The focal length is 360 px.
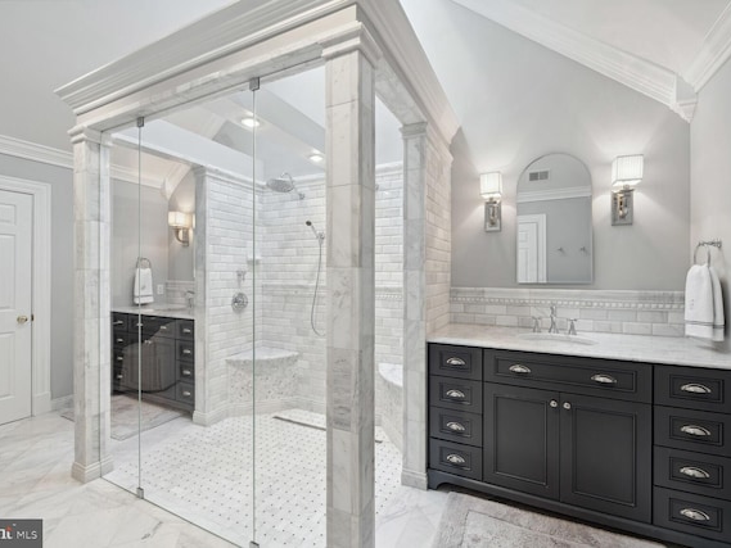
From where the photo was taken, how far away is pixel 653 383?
1.84 m

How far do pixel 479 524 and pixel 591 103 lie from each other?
2904 millimetres

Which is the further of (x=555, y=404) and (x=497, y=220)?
(x=497, y=220)

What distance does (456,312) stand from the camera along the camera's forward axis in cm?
304

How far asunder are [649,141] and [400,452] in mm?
2877

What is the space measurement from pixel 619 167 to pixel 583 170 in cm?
22

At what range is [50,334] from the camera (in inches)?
141

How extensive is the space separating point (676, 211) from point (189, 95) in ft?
10.4

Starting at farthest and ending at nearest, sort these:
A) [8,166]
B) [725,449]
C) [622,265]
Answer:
[8,166]
[622,265]
[725,449]

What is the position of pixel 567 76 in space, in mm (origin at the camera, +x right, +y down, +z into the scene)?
(1511, -1483, 2676)

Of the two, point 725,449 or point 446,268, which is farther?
point 446,268

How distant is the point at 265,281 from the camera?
194 cm

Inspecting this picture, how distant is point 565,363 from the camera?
2008mm

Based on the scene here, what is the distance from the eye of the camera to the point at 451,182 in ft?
9.94

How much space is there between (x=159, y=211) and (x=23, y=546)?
193 centimetres

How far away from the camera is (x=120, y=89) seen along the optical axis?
219 cm

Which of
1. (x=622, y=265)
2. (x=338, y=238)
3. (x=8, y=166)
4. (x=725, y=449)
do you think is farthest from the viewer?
(x=8, y=166)

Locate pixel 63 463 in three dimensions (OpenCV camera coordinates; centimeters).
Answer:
(-218, 137, 257)

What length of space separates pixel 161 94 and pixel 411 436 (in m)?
2.59

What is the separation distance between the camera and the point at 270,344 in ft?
6.40

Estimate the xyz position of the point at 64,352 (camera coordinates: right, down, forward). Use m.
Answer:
(-3.11, 0.81, 3.68)

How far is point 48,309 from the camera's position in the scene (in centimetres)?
355

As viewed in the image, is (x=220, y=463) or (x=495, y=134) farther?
(x=495, y=134)
